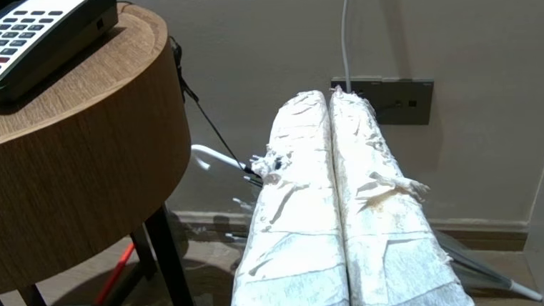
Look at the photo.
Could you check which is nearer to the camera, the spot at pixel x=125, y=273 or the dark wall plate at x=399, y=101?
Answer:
The dark wall plate at x=399, y=101.
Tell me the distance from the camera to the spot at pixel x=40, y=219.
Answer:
Roughly 42.0 cm.
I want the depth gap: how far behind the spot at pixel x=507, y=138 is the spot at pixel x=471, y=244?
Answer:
Roughly 15.6 cm.
